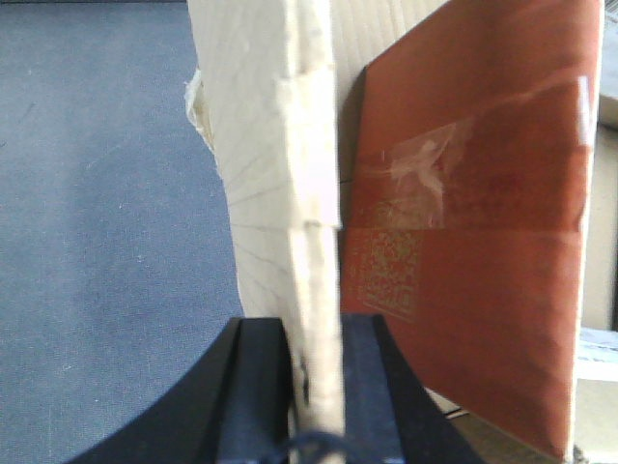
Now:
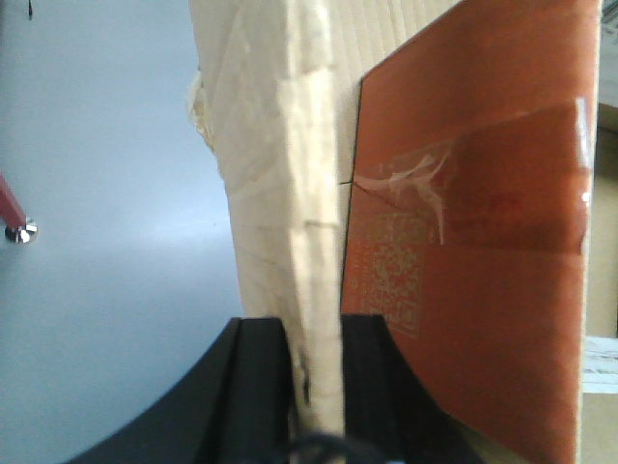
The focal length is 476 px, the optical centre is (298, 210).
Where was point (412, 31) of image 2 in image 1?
[412, 24]
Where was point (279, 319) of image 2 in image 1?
on the gripper
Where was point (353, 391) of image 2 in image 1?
on the gripper
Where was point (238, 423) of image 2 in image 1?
on the gripper
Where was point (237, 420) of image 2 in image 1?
on the gripper
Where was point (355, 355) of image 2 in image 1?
on the gripper
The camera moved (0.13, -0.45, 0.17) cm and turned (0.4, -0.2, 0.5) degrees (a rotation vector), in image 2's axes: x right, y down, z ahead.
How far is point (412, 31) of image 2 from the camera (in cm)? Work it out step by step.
In image 1: (412, 24)
Lens distortion: small
With the camera's turn undone = (412, 24) rotated by (-0.4, 0.2, -0.5) degrees = (412, 27)
Shift in y = 27 - 31 = -4 px, too small to triangulate
Estimated depth: about 27.4 cm
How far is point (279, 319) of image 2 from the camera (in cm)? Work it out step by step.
In image 1: it moves with the camera, so can't triangulate
Estimated depth: about 10.5 cm
